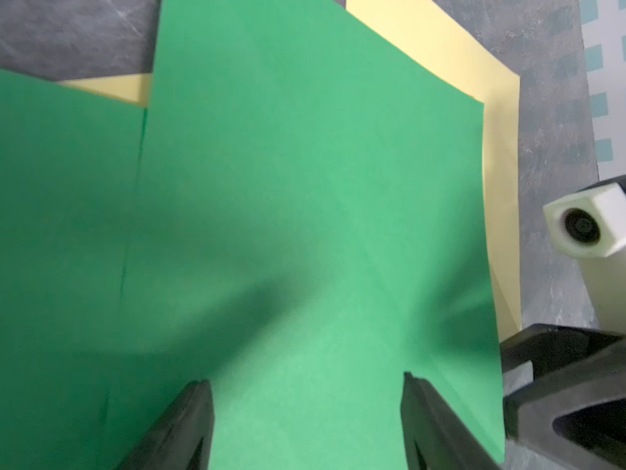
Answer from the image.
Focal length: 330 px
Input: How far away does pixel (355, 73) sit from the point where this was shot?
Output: 0.138 metres.
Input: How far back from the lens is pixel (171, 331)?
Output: 0.091 metres.
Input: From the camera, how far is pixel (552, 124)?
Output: 0.317 metres.
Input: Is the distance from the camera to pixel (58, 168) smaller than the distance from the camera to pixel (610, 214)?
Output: Yep.
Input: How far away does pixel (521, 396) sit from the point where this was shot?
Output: 0.161 metres.
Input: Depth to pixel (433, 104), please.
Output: 0.176 metres.
